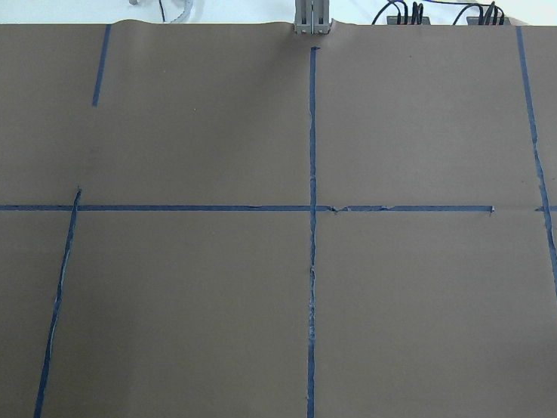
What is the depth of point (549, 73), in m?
1.003
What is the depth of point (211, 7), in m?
1.197
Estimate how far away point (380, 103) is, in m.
0.977
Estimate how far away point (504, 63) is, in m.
1.012
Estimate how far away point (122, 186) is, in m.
0.908
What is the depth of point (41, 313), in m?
0.827
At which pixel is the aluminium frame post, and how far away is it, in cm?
(311, 17), 99.2 cm
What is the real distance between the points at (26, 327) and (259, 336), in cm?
36.3
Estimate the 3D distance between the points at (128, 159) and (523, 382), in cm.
75.3
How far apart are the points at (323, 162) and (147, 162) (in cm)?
30.9
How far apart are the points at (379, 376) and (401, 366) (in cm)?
3.8
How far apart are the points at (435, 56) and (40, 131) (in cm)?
74.3
